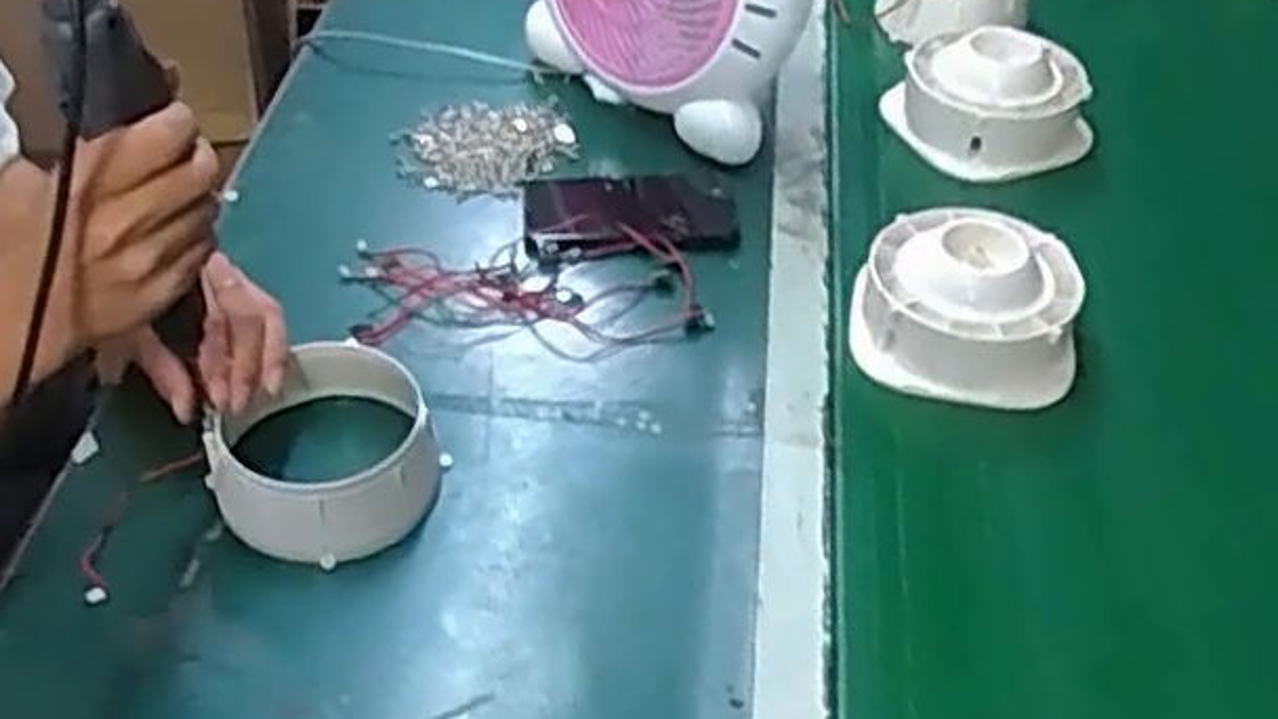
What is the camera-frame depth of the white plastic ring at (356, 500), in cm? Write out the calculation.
Edges: (205, 453), (440, 453)
Physical span parallel to the image plane ≈ 13.1 cm
Span in the image = 440 - 205 = 235 px
Focal length ≈ 1320 px
Depth = focal length * physical span / span in the image = 1320 * 13.1 / 235 = 73.6 cm
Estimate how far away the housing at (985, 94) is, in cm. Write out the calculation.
Edges: (879, 98), (1090, 98)
Physical span parallel to the image plane ≈ 16.0 cm
Span in the image = 1090 - 879 = 211 px
Depth = focal length * physical span / span in the image = 1320 * 16.0 / 211 = 100.1 cm
